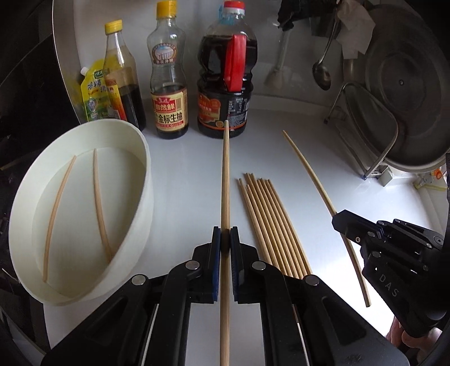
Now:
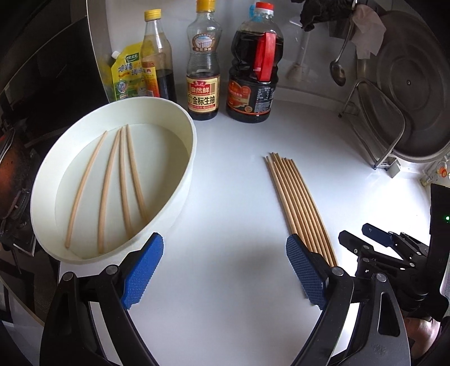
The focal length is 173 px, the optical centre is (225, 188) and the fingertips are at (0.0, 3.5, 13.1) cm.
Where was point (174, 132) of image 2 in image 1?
[136, 155]
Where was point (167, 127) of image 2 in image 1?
[129, 150]
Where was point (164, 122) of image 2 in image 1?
[126, 146]
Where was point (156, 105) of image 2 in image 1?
[115, 129]
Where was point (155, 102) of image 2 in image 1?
[114, 124]
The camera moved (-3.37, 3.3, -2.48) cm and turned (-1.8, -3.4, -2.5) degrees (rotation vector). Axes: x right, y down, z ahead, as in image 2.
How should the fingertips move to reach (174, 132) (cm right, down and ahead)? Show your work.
Same point in image 1: (136, 155)
Lens distortion: too large to triangulate
Estimated depth ≈ 28.3 cm
Right of the camera ≈ -8.8 cm
Down from the camera ≈ -9.7 cm
Offset = (right, down, depth) - fingertips = (-8.8, -9.7, 28.3) - (0.0, 3.5, 13.1) = (-8.8, -13.2, 15.2) cm
Would the fingertips close on that exact spot? no
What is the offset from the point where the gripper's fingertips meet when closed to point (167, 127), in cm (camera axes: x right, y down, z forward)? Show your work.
Same point in image 1: (129, 150)
Lens distortion: too large to triangulate
Estimated depth ≈ 28.6 cm
Right of the camera ≈ -10.4 cm
Down from the camera ≈ -11.0 cm
Offset = (right, down, depth) - fingertips = (-10.4, -11.0, 28.6) - (0.0, 3.5, 13.1) = (-10.4, -14.5, 15.5) cm
Would the fingertips close on that exact spot? no
